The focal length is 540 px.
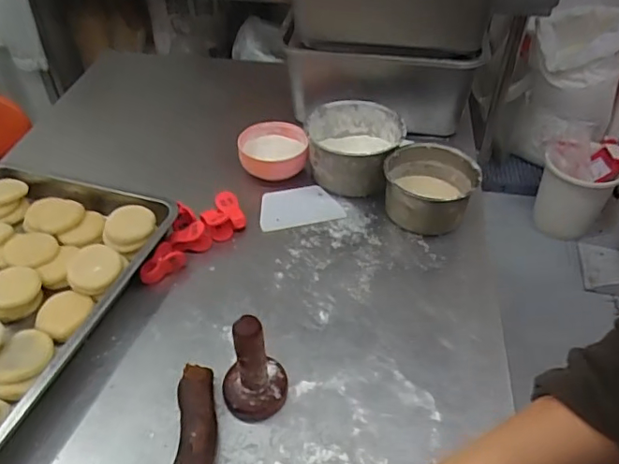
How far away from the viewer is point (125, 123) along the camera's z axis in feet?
3.559

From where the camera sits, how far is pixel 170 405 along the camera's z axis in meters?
0.571

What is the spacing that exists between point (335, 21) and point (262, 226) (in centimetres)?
40.2

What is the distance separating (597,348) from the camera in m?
0.383

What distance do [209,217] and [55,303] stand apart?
0.735 feet

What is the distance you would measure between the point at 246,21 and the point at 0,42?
0.801 metres

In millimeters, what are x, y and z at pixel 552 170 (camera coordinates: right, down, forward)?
(842, -212, 1852)

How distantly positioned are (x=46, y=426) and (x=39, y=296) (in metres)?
0.177

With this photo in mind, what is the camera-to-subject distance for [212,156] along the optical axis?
3.307 feet

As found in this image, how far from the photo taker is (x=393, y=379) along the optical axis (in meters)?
0.592

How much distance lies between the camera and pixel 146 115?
106.0cm

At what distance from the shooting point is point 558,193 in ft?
6.127

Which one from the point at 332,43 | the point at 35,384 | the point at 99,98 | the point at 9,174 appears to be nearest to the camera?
the point at 35,384

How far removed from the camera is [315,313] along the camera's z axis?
2.152 ft

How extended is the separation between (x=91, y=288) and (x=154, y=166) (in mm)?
423

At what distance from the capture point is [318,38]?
2.953 feet

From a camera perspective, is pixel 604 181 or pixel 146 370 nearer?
pixel 146 370

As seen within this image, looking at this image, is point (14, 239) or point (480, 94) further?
point (480, 94)

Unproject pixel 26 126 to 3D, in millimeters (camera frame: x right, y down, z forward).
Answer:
(-527, -196, 998)

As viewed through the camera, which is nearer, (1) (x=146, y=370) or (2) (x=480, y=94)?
(1) (x=146, y=370)

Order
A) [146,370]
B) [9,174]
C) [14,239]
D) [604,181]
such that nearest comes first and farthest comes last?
[146,370] < [14,239] < [9,174] < [604,181]

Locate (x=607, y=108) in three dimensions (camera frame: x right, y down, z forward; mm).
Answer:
(1123, -468, 2019)

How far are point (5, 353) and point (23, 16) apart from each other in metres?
1.437
